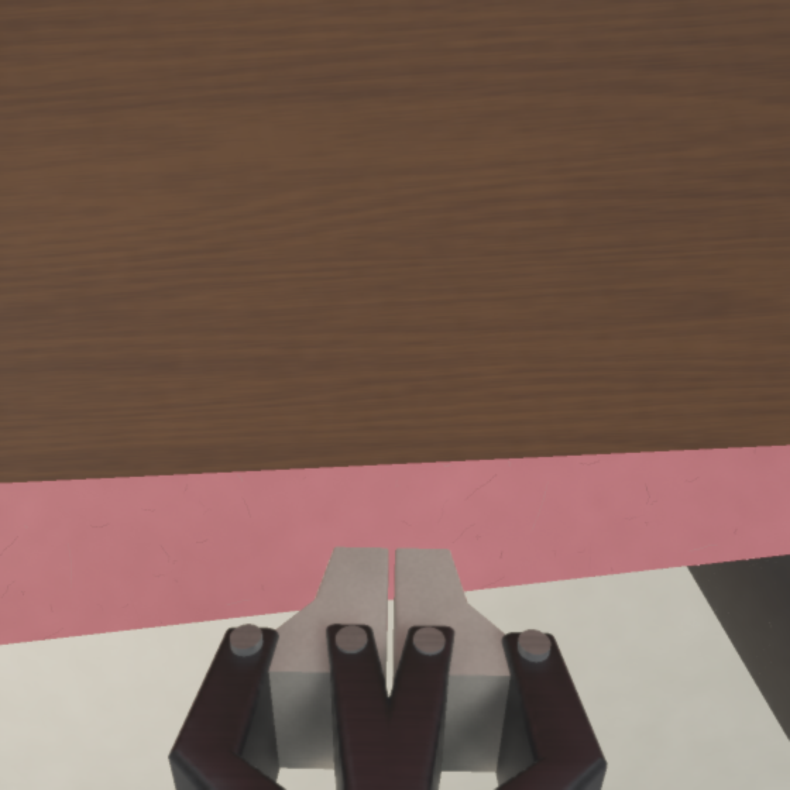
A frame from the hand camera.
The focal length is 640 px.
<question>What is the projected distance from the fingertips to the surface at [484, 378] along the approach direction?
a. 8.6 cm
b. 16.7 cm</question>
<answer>a</answer>
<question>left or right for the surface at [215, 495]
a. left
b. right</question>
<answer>a</answer>
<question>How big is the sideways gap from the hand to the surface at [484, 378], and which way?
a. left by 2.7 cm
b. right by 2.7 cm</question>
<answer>b</answer>
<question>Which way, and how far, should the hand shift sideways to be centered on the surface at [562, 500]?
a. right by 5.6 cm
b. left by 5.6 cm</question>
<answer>a</answer>
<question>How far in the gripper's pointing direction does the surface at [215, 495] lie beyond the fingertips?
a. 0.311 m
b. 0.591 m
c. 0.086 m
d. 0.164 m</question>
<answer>c</answer>
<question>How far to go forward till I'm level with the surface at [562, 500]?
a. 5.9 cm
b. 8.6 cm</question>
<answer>b</answer>
